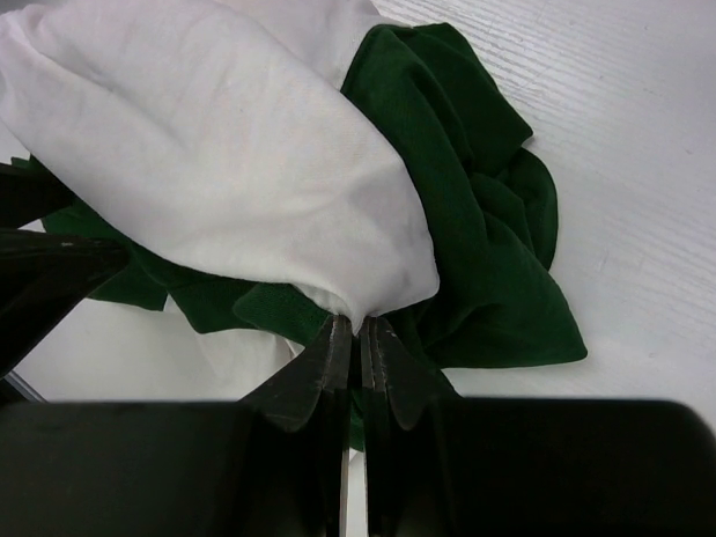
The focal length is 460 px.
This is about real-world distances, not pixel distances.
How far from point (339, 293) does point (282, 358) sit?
13.8cm

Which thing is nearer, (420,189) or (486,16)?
(420,189)

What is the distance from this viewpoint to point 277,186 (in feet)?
0.577

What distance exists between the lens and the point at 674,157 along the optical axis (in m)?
0.194

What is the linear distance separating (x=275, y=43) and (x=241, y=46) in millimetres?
15

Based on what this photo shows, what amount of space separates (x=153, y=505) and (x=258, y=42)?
0.183 m

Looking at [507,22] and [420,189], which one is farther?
[507,22]

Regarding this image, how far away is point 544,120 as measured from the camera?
0.212 metres

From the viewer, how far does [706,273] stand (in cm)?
19.4

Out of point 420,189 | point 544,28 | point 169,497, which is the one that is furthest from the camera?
point 544,28

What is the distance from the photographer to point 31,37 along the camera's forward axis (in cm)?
21.6

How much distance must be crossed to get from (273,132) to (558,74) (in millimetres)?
134

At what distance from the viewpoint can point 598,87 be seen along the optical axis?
0.202 meters

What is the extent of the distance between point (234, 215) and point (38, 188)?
0.119 metres

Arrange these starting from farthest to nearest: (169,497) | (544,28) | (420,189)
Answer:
(544,28) → (420,189) → (169,497)

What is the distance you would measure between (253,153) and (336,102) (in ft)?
0.127

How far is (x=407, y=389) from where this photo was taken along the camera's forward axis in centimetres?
8.4

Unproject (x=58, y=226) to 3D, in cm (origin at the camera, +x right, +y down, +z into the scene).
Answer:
(-17.8, -2.5, 26.8)

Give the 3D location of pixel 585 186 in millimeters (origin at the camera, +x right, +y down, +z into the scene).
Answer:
(105, -38, 208)

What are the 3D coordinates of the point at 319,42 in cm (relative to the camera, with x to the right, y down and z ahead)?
(-1.6, -9.2, 18.4)

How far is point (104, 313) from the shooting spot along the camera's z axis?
0.339 m

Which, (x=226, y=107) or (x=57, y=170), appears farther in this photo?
(x=57, y=170)

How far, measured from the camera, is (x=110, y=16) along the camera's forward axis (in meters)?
0.196
